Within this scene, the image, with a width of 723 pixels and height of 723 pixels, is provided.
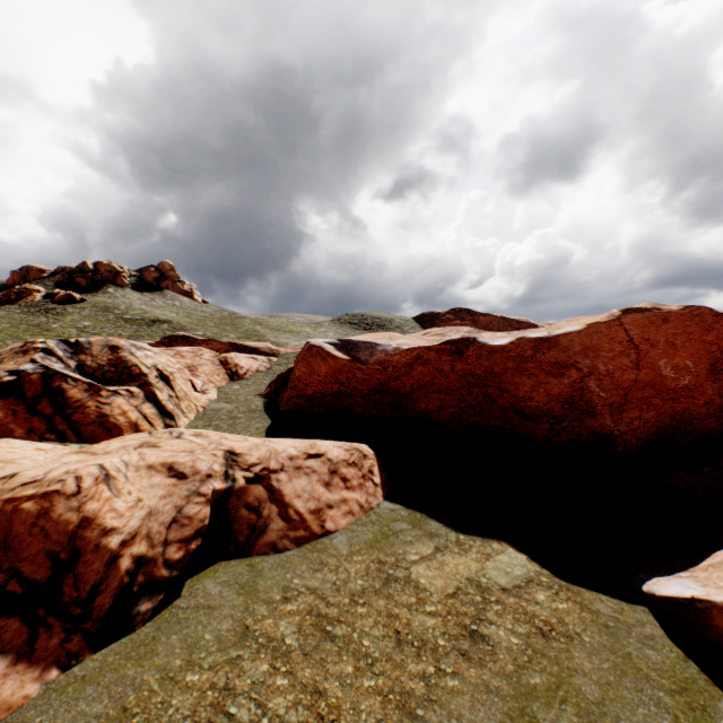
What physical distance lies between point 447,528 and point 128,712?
37.1ft

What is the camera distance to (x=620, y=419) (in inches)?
814

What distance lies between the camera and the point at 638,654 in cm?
1011

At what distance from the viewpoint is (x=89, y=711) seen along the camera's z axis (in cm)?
787

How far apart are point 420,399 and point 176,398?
661 inches

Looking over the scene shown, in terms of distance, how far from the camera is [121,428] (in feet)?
65.2

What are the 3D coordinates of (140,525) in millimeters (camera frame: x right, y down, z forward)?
(-6568, 4888, 10750)

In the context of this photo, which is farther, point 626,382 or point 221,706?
point 626,382

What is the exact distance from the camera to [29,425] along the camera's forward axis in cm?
1747

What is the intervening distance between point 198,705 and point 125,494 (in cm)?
611

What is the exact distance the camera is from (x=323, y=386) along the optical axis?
26219 mm

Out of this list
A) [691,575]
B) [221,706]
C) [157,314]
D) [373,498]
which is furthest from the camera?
[157,314]

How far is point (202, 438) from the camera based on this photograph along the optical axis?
15.9 meters

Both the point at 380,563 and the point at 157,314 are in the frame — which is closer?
the point at 380,563

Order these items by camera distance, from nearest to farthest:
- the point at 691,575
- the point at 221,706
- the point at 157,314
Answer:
the point at 221,706 < the point at 691,575 < the point at 157,314

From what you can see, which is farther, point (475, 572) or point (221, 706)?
point (475, 572)

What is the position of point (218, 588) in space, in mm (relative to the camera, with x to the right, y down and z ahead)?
(-4487, 7112, 11352)

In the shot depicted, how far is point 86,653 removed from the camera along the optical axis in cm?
890

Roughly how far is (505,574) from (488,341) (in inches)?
491

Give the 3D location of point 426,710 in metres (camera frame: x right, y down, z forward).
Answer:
(1.54, 8.24, 8.55)

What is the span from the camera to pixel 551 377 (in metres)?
20.3

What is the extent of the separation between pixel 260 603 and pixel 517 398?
56.2 ft

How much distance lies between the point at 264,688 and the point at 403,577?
5338 mm
